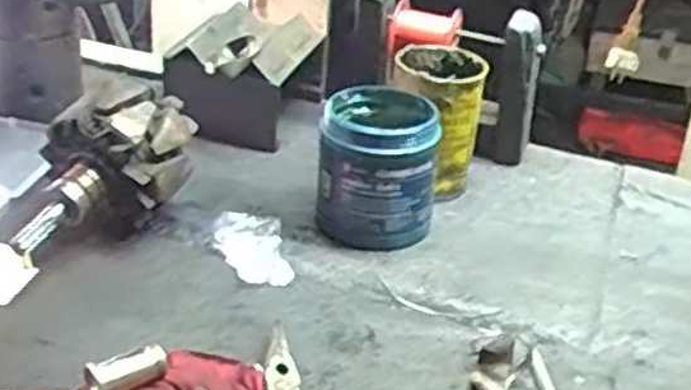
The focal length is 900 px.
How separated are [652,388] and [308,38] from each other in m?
0.46

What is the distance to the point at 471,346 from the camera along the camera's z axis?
62.1 centimetres

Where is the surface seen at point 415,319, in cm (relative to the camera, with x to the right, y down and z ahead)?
(4.9, 8.8, 65.0)

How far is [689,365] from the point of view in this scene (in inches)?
24.79

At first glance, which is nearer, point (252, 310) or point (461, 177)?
point (252, 310)

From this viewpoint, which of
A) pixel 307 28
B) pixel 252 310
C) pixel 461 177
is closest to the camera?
pixel 252 310

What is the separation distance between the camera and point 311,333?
627mm

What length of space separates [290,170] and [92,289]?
0.23m

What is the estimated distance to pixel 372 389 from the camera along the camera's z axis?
22.84 inches

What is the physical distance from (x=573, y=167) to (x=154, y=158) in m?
0.41

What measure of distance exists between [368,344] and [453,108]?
0.22m

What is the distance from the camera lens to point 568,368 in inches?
24.16

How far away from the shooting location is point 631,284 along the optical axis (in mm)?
710

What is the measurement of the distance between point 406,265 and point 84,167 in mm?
257

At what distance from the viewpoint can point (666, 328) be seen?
66.3 centimetres

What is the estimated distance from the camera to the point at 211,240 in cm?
70.1

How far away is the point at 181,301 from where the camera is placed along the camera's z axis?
64.0 cm

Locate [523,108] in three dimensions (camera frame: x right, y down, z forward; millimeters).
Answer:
(162, -79, 835)

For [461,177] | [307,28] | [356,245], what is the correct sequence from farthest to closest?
[307,28] > [461,177] > [356,245]

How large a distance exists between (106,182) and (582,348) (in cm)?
36.0

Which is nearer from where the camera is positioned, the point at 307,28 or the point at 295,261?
the point at 295,261

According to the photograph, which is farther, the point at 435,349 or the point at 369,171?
the point at 369,171

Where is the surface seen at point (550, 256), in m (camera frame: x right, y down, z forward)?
(0.162, 0.049, 0.732)
